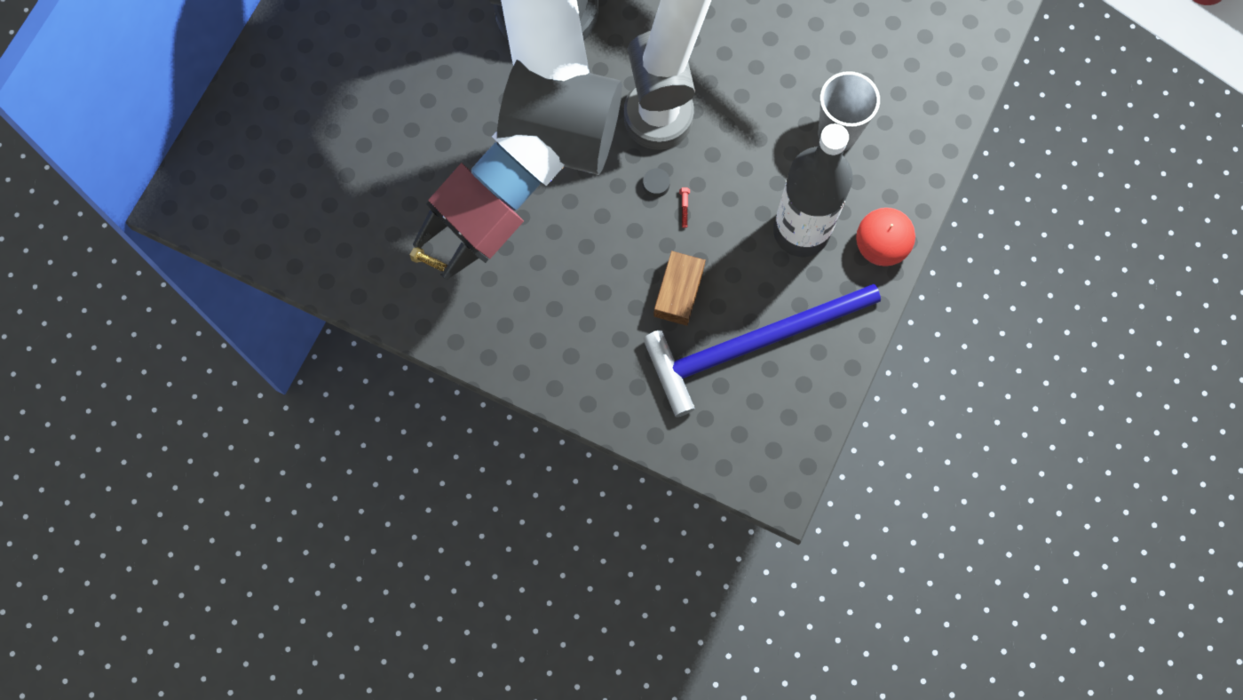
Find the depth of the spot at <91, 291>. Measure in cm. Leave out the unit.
283
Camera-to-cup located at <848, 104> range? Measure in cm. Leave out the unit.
187
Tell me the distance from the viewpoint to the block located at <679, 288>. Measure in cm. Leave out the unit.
181
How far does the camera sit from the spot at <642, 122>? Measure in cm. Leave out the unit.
187
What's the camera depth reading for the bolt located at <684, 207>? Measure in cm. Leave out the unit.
186
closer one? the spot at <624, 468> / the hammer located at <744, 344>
hammer located at <744, 344>
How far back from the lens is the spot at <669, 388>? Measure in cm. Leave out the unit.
178
